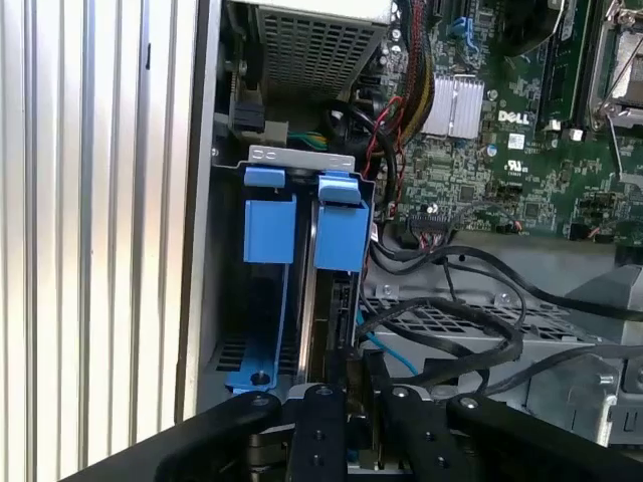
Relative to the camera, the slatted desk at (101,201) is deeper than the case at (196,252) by 15.3 cm.
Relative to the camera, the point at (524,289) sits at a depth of 32.5 cm.
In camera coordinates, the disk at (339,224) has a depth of 16.3 cm.
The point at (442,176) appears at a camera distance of 31.0 cm.
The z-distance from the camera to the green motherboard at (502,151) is 31.4 cm.
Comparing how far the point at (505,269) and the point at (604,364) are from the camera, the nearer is the point at (604,364).
